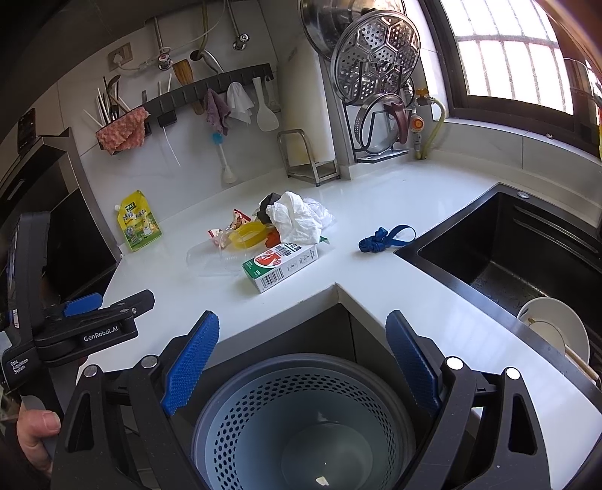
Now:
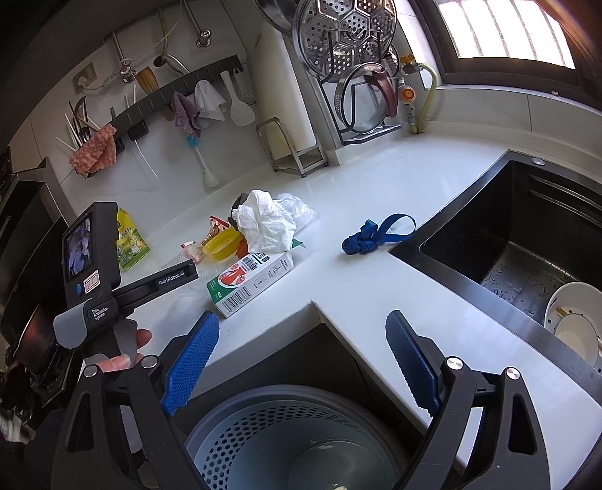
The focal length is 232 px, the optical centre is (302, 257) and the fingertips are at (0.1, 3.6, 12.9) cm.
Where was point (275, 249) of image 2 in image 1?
[306, 241]
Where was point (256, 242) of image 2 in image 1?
[288, 235]
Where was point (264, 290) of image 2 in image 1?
[294, 273]
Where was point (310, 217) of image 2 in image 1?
[330, 221]
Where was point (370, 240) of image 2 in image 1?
[381, 243]
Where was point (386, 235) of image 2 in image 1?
[392, 240]
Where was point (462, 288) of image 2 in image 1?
[457, 287]
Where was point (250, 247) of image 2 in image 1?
[282, 238]
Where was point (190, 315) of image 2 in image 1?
[220, 292]
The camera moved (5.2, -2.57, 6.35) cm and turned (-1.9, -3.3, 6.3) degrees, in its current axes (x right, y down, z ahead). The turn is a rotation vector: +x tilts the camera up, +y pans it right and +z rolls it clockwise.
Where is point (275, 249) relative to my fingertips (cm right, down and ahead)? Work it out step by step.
In image 1: (306, 241)
Lens distortion: small
With the camera's turn undone = (306, 241) rotated by (1.9, 3.3, -6.3) degrees = (317, 232)
Shift in x = 317 − 275 = 42 px
Pixels from centre = 317 − 302 = 15 px
Depth = (focal length × move right − pixels from centre × move ahead) / shift = (232 × 5.2 − 15 × 6.35) / 42 = (1206.4 − 95.25) / 42 = 1111.15 / 42 = 26.5 cm
Right of the camera = (x − centre x) × depth / focal length = (275 − 302) × 26.5 / 232 = -3.1 cm
Down from the camera = (y − centre y) × depth / focal length = (249 − 257) × 26.5 / 232 = -0.9 cm
From the fingertips = (right, down, depth) − fingertips = (-3.1, -0.9, 26.5) − (0.1, 3.6, 12.9) = (-3.2, -4.5, 13.6) cm
Would closing now pinch that exact spot? no
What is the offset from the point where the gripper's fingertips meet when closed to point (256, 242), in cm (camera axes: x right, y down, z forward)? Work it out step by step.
In image 1: (288, 235)
Lens distortion: small
With the camera's turn undone = (288, 235) rotated by (1.9, 3.3, -6.3) degrees = (299, 228)
Shift in x = 299 − 256 = 43 px
Pixels from centre = 299 − 302 = -3 px
Depth = (focal length × move right − pixels from centre × move ahead) / shift = (232 × 5.2 − (-3) × 6.35) / 43 = (1206.4 − (-19.05)) / 43 = 1225.45 / 43 = 28.5 cm
Right of the camera = (x − centre x) × depth / focal length = (256 − 302) × 28.5 / 232 = -5.7 cm
Down from the camera = (y − centre y) × depth / focal length = (242 − 257) × 28.5 / 232 = -1.8 cm
From the fingertips = (right, down, depth) − fingertips = (-5.7, -1.8, 28.5) − (0.1, 3.6, 12.9) = (-5.8, -5.4, 15.6) cm
Would closing now pinch that exact spot? no
